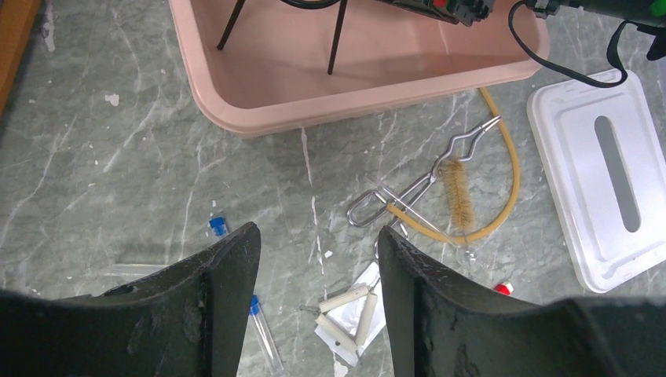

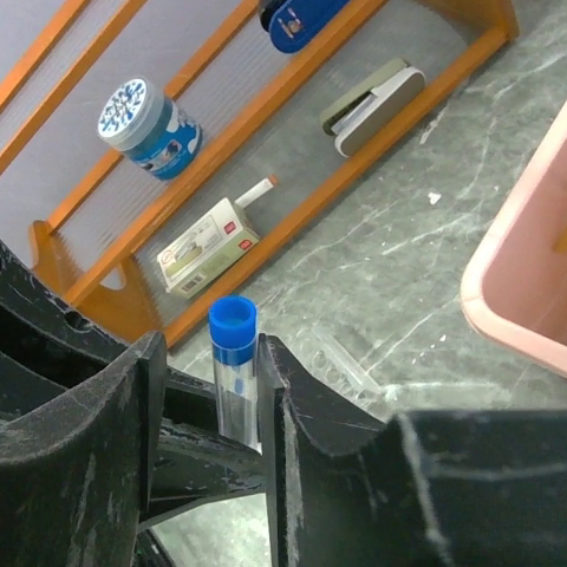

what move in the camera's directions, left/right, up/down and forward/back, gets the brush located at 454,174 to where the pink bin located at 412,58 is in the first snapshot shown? 44 millimetres left, 141 millimetres up and 17 millimetres forward
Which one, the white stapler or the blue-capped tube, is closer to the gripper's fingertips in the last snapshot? the blue-capped tube
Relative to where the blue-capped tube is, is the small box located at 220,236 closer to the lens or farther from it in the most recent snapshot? farther
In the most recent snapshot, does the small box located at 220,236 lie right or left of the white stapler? left
